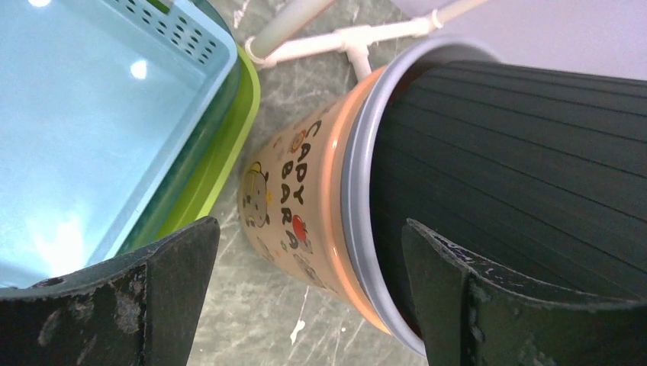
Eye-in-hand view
The surface at <235, 299> vs the surface at <558, 348>: how much deeper into the scene is the first?
36.7 centimetres
camera to the surface at <589, 33> longer than camera to the surface at <176, 80>?
Yes
What is the depth value of the surface at <89, 340>?
6.7 centimetres
Would you say the surface at <286, 175> sits under 70 centimetres away from the camera?
Yes
How far off is the surface at <133, 226> from whoever took this picture?
27.7 centimetres
